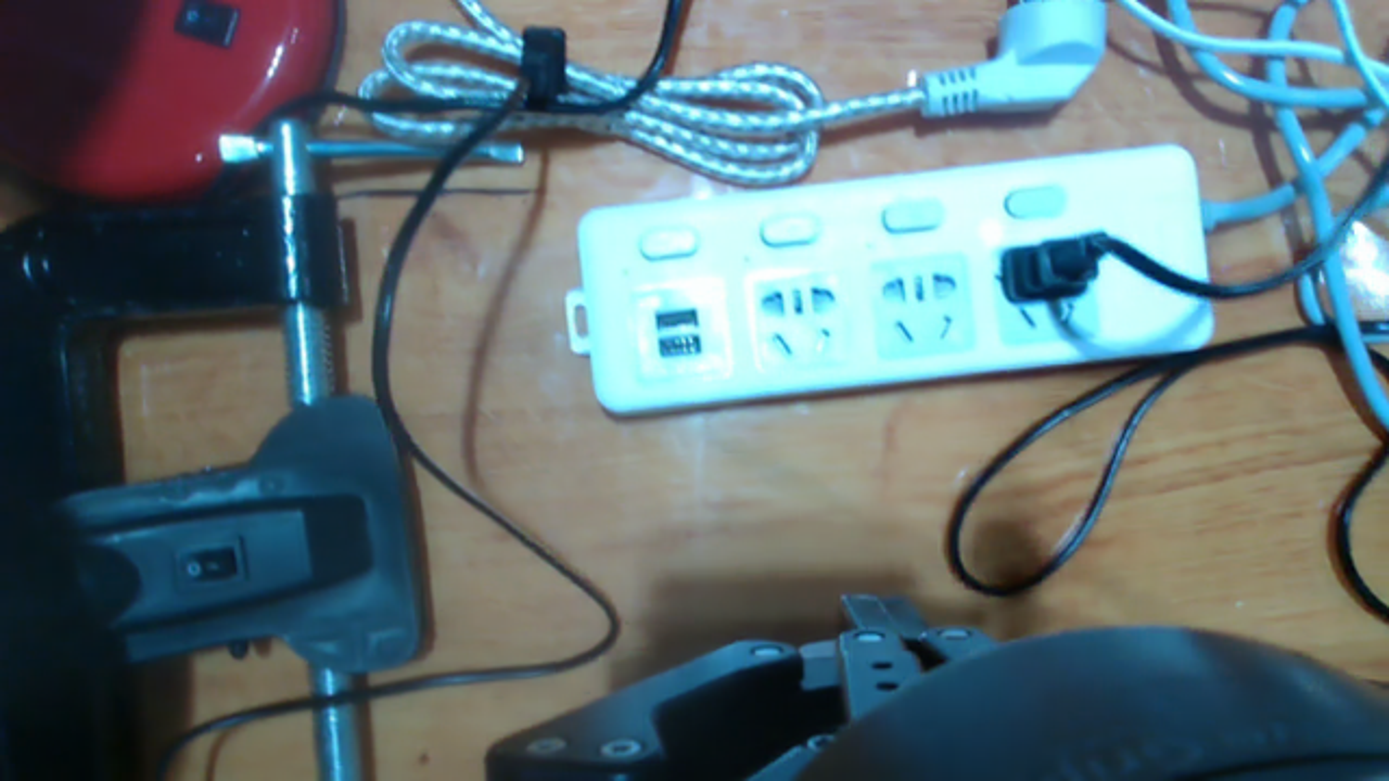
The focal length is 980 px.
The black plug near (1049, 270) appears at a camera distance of 314 mm.
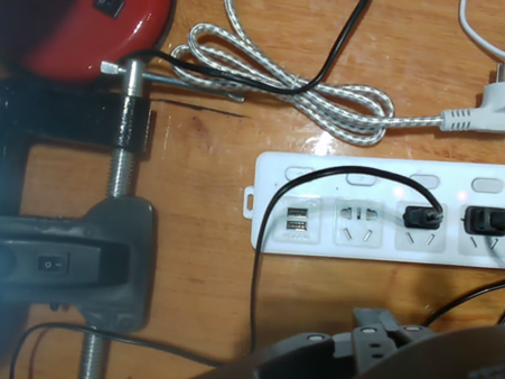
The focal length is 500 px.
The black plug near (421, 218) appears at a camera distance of 321 mm.
